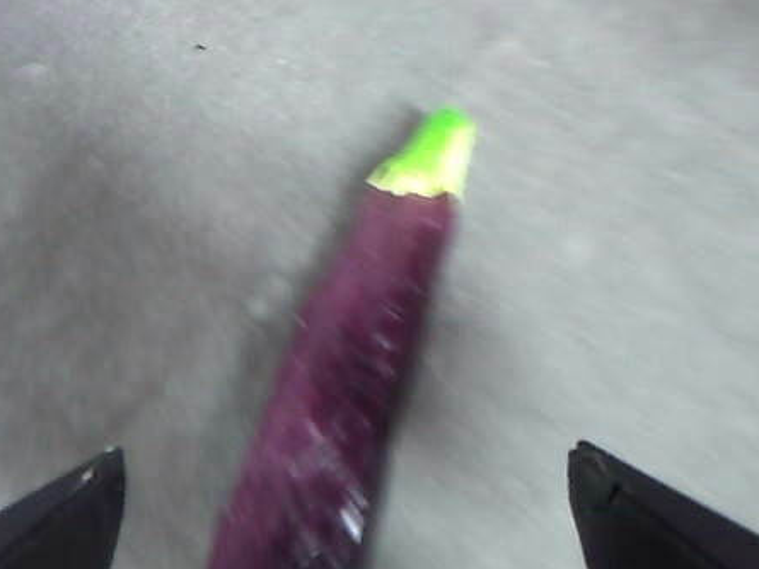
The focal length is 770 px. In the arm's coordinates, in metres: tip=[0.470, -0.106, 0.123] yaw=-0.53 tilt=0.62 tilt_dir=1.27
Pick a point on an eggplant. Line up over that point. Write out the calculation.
Eggplant: at (336, 435)
Where the gripper would land: (407, 485)
Gap right in the image: about -0.014 m
Gap up in the image: about 0.012 m
Image right, in the arm's axes = (cos(yaw), sin(yaw)) = (cos(-0.53), sin(-0.53)) = (0.863, -0.506)
Image up, in the arm's axes = (-sin(yaw), cos(yaw)) = (0.506, 0.863)
Move = gap right * image right + gap up * image up = -0.014 * (0.863, -0.506) + 0.012 * (0.506, 0.863) = (-0.006, 0.017) m
Target = tip + move = (0.470, -0.106) + (-0.006, 0.017) = (0.464, -0.089) m
Length of the move = sqrt((-0.006)^2 + 0.017^2) = 0.018 m
Lined up before moving (within 0.02 m)? 0.018 < 0.02, so yes
